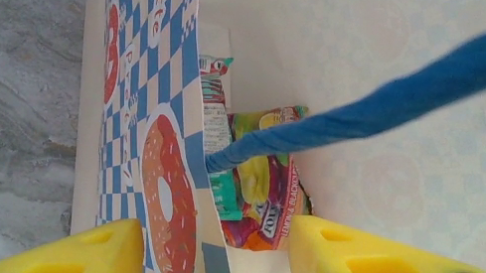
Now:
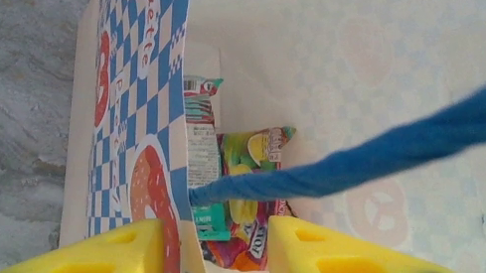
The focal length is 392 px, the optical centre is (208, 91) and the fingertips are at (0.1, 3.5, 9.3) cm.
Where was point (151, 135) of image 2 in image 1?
[163, 104]
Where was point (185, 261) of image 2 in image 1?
[201, 231]
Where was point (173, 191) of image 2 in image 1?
[188, 158]
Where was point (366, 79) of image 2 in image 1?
[381, 56]
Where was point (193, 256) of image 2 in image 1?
[210, 226]
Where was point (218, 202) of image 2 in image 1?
[236, 169]
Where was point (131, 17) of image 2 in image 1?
out of view
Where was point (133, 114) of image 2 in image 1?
[144, 85]
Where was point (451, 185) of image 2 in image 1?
[470, 161]
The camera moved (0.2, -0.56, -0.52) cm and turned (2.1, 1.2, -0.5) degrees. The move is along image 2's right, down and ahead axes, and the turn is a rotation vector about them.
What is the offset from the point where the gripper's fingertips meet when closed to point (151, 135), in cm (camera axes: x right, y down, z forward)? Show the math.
Same point in image 1: (163, 104)
Lens distortion: small
With the camera's turn undone = (163, 104) rotated by (-2.1, -1.2, 0.5) degrees = (154, 118)
Shift in y = 118 - 135 = -17 px
Pixels from centre = 118 - 91 = 27 px
Depth = (focal length * move down - pixels from centre * move ahead) / shift = (392 * (-0.56) - 27 * (-0.52)) / (-17) = (-219.52 - (-14.04)) / (-17) = -205.48 / (-17) = 12.1 cm
Right of the camera = (x - centre x) * depth / focal length = (151 - 208) * 12.1 / 392 = -1.8 cm
Down from the camera = (y - centre y) * depth / focal length = (135 - 91) * 12.1 / 392 = 1.4 cm
Offset = (right, down, depth) - fingertips = (-1.8, 1.4, 12.1) - (0.1, 3.5, 9.3) = (-1.9, -2.1, 2.8) cm
Would closing now pinch that exact spot? no
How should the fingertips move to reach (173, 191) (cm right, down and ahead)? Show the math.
Same point in image 1: (188, 158)
Lens distortion: small
With the camera's turn undone = (188, 158) rotated by (-2.1, -1.2, 0.5) degrees = (179, 173)
Shift in y = 173 - 191 = -18 px
Pixels from centre = 173 - 91 = 82 px
Depth = (focal length * move down - pixels from centre * move ahead) / shift = (392 * (-0.56) - 82 * (-0.52)) / (-18) = (-219.52 - (-42.64)) / (-18) = -176.88 / (-18) = 9.8 cm
Right of the camera = (x - centre x) * depth / focal length = (173 - 208) * 9.8 / 392 = -0.9 cm
Down from the camera = (y - centre y) * depth / focal length = (191 - 91) * 9.8 / 392 = 2.5 cm
Offset = (right, down, depth) - fingertips = (-0.9, 2.5, 9.8) - (0.1, 3.5, 9.3) = (-1.0, -1.0, 0.5) cm
Would closing now pinch that exact spot? maybe
